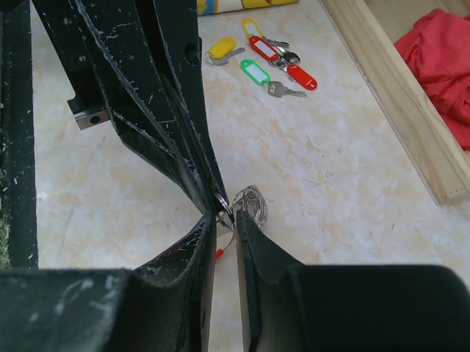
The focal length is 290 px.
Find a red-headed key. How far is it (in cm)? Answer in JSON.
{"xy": [260, 45], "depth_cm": 39.7}
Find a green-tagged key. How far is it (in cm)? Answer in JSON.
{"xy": [250, 67], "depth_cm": 38.5}
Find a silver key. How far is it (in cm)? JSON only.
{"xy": [276, 89], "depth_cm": 37.7}
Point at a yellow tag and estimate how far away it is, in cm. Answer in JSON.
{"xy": [228, 43], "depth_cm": 39.3}
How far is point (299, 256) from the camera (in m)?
0.293
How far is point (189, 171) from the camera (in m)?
0.143
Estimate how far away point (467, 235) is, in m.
0.331
